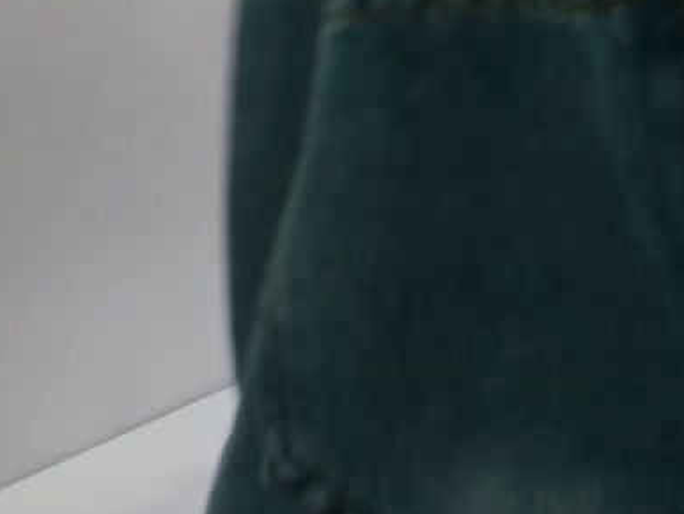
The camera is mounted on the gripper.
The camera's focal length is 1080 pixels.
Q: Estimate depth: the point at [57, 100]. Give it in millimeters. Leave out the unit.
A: 375
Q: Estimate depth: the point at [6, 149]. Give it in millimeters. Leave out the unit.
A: 363
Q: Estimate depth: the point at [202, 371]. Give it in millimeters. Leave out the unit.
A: 463
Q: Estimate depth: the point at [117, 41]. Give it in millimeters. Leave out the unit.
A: 389
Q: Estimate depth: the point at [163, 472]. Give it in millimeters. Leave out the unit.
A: 410
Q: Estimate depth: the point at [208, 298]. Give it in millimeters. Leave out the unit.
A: 457
